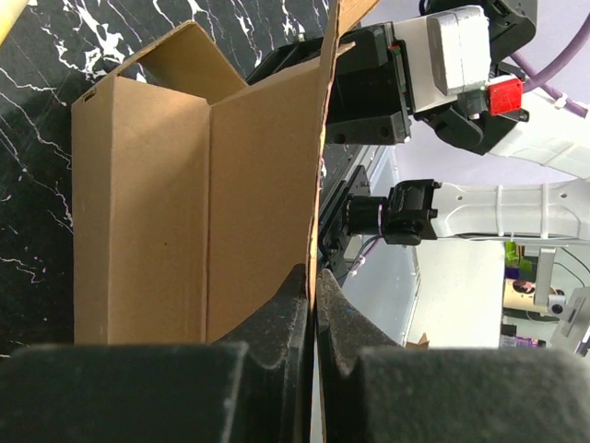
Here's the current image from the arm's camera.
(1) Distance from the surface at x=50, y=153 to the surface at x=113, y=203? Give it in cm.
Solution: Roughly 8.1 cm.
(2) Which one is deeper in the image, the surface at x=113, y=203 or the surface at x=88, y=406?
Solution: I'd go with the surface at x=113, y=203.
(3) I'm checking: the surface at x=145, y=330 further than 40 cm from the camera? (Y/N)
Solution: N.
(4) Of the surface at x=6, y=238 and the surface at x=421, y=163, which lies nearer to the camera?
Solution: The nearer one is the surface at x=6, y=238.
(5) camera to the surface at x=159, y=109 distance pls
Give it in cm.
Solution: Estimated at 20.3 cm.
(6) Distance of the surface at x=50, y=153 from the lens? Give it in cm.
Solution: It's 24.5 cm away.
